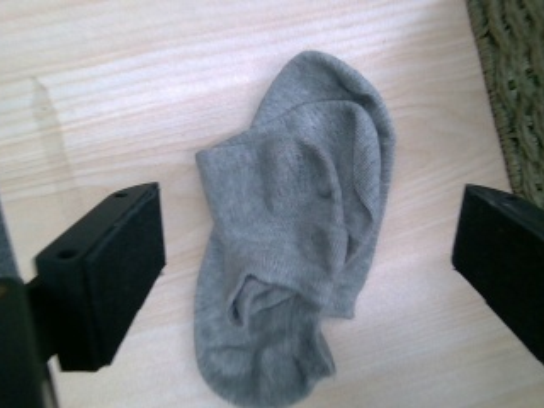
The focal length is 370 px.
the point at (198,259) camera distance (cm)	18
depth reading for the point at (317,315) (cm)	17
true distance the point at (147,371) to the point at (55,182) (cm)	10
